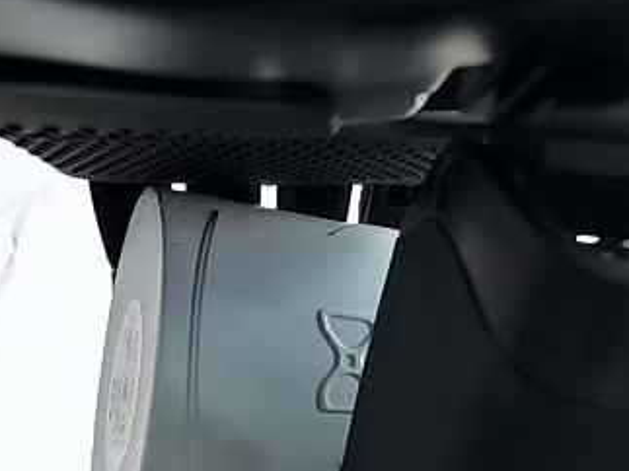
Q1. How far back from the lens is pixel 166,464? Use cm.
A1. 7.7 centimeters

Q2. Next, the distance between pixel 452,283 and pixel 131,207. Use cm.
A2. 6.4 centimeters

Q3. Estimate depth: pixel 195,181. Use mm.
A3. 93 millimeters

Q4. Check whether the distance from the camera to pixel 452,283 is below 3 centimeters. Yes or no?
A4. no

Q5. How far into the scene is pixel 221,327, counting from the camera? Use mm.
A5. 82 millimeters

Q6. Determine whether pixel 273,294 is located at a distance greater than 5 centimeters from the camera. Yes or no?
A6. yes

